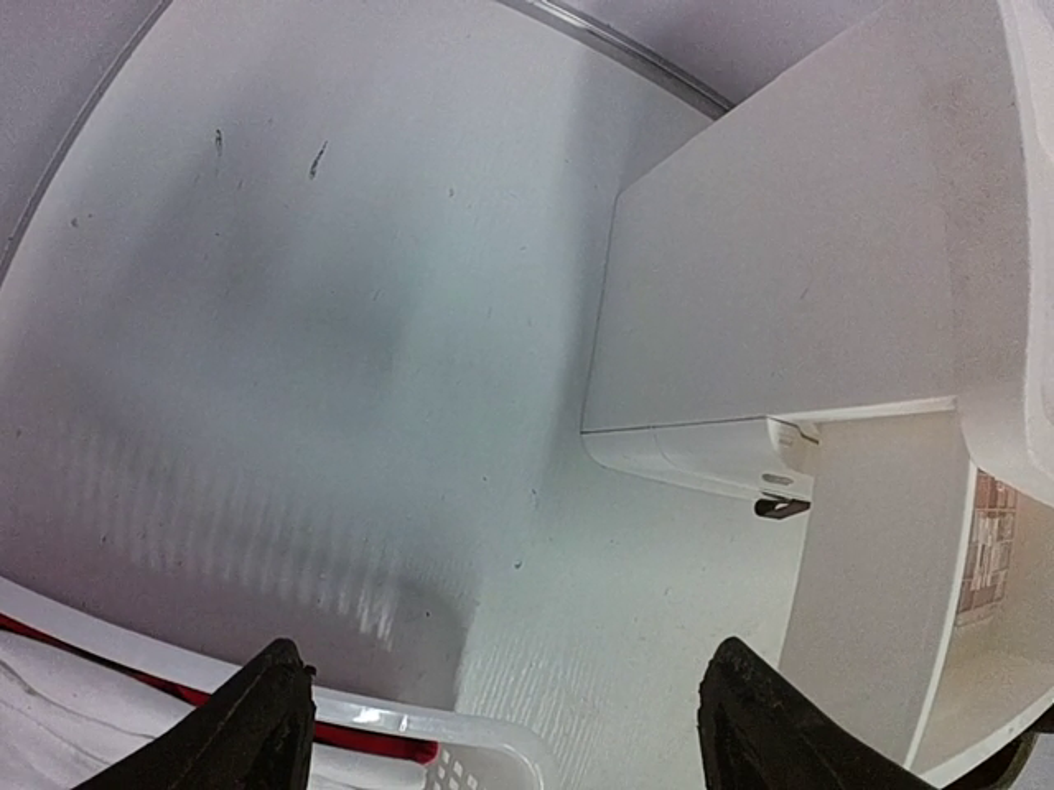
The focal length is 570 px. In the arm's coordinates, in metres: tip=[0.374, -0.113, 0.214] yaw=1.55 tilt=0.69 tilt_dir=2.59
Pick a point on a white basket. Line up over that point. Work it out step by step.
White basket: pixel (485, 752)
Spot straight below the gripper: (359, 536)
Offset right in the picture: about 0.037 m
Offset up in the picture: about -0.086 m
Picture right, in the arm's axes = (cos(yaw), sin(yaw)) = (cos(1.55), sin(1.55)) = (0.021, 1.000)
Picture up, in the arm's axes = (-sin(yaw), cos(yaw)) = (-1.000, 0.021)
Move = offset right * picture right + offset up * picture up = 0.037 * (0.021, 1.000) + (-0.086) * (-1.000, 0.021) = (0.087, 0.035) m
Goal = tip + move = (0.374, -0.113) + (0.087, 0.035) = (0.461, -0.078) m
Length of the move = sqrt(0.087^2 + 0.035^2) = 0.094 m
Lined up to begin with (within 0.02 m)? 0.094 >= 0.02, so no
